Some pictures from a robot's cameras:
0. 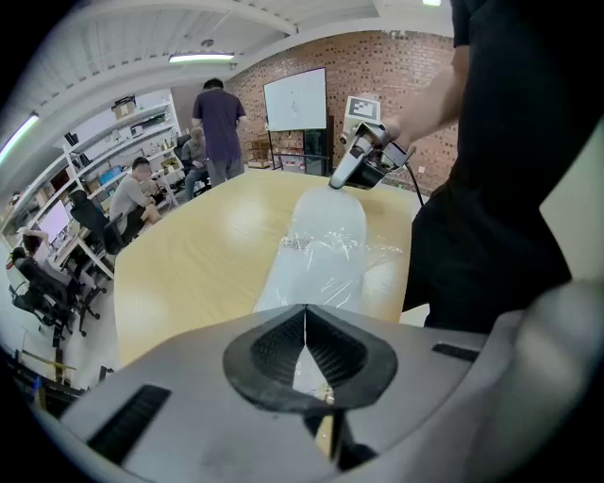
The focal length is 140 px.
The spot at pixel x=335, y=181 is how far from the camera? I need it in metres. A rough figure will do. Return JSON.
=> {"result_m": 0.24}
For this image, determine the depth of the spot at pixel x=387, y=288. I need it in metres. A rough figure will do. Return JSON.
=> {"result_m": 0.16}
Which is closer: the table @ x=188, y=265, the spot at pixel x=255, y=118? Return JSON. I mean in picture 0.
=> {"result": "table @ x=188, y=265"}
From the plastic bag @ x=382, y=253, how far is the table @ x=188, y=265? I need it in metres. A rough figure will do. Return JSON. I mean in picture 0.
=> {"result_m": 0.32}
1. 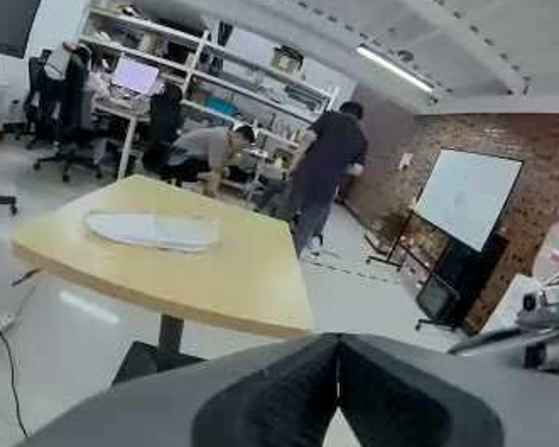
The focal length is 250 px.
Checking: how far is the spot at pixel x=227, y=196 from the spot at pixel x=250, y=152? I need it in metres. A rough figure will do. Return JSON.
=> {"result_m": 0.69}
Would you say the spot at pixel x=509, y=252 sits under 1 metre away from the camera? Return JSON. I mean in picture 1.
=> {"result": false}
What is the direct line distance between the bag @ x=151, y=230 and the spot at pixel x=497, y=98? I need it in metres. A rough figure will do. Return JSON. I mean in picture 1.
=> {"result_m": 3.84}
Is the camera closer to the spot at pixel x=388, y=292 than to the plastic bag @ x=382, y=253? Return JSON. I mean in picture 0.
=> {"result": true}
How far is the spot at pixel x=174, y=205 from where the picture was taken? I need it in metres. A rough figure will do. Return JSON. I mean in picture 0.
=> {"result_m": 2.09}
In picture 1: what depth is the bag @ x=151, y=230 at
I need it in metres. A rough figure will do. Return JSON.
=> {"result_m": 0.56}
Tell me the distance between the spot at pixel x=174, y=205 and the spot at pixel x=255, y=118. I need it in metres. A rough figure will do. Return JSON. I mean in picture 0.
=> {"result_m": 2.63}
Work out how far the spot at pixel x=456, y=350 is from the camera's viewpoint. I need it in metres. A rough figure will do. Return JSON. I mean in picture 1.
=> {"result_m": 0.19}
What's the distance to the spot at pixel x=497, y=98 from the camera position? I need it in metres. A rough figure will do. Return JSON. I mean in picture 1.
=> {"result_m": 2.29}
